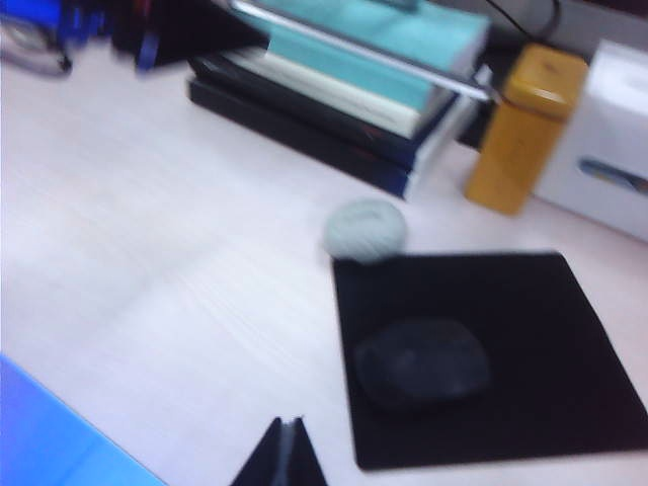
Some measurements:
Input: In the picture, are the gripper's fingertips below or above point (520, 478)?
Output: In the picture, the gripper's fingertips are above point (520, 478).
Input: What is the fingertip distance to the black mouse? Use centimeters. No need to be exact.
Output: The distance from the fingertips to the black mouse is 24 cm.
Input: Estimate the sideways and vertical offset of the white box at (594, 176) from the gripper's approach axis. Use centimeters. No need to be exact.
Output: The alignment correction needed for the white box at (594, 176) in the gripper's own frame is 26 cm to the right and 10 cm down.
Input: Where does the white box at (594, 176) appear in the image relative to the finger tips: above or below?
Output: The white box at (594, 176) appears above the finger tips in the image.
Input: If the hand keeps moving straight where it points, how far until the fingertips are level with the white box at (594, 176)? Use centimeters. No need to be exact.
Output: The approach-axis offset between the TCP and the white box is 36 cm.
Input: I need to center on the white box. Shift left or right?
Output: To reach the white box, the hand has to go right.
